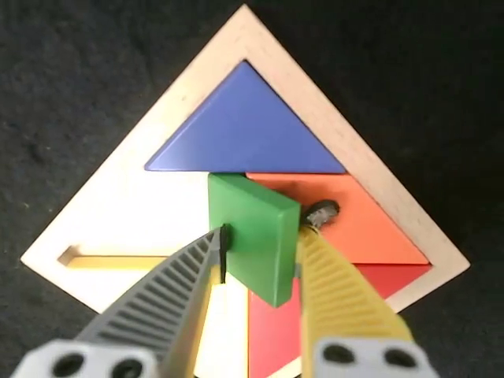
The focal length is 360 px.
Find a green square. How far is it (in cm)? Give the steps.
Pixel: (253, 237)
Edges: (248, 288), (255, 182)
Span in pixels = √((255 − 248)² + (288 − 182)²) = 106 px
Actual span ≈ 3.6 cm
Distance from the camera = focal length × actual span / span in pixels = 360 × 3.6 / 106 = 12.2 cm
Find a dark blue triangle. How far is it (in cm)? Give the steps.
Pixel: (244, 127)
Edges: (245, 171), (246, 61)
Span in pixels = √((246 − 245)² + (171 − 61)²) = 110 px
Actual span ≈ 3.5 cm
Distance from the camera = focal length × actual span / span in pixels = 360 × 3.5 / 110 = 11.5 cm
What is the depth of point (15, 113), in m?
0.114
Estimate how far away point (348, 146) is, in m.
0.115
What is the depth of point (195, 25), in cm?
10.2
